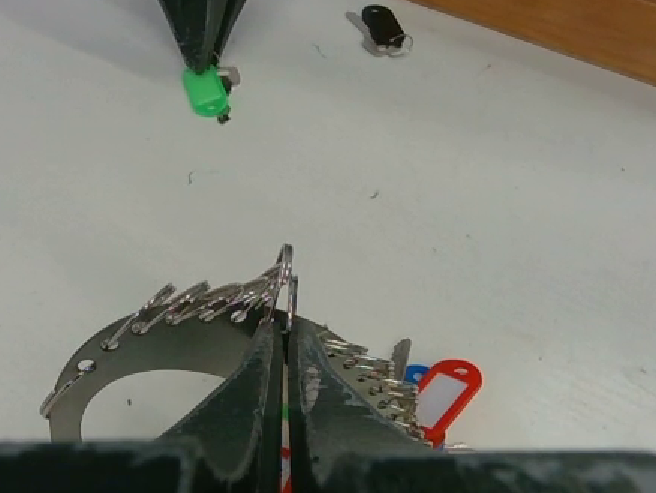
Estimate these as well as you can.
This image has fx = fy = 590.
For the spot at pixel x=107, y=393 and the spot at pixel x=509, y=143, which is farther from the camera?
spot at pixel x=509, y=143
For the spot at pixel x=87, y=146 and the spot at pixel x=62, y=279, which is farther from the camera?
spot at pixel x=87, y=146
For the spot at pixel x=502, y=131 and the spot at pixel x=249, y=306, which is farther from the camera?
spot at pixel x=502, y=131
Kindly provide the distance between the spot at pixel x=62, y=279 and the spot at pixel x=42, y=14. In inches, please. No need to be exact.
9
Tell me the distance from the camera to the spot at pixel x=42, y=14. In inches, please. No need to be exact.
16
